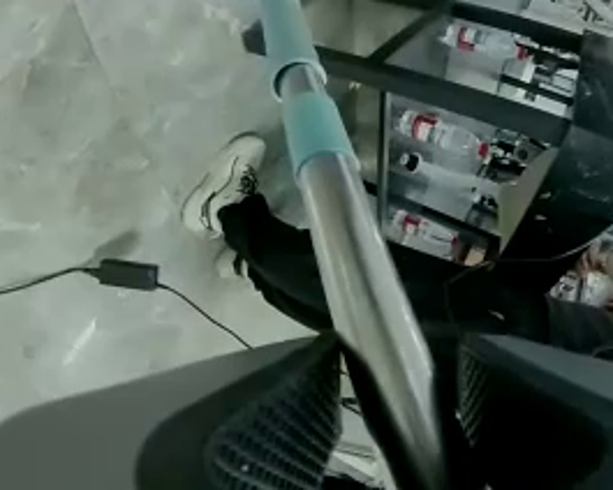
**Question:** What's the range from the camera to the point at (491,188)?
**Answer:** About 95.5 cm

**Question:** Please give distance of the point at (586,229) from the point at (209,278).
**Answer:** About 99.6 cm

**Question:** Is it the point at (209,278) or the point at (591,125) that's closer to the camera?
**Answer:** The point at (591,125)

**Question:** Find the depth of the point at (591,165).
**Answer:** About 42.0 cm

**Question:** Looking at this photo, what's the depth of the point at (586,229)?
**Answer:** About 50.8 cm

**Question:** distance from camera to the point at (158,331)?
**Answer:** About 100.7 cm

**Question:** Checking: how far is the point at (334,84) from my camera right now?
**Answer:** About 111.1 cm

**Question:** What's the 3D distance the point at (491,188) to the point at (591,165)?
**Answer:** About 55.1 cm

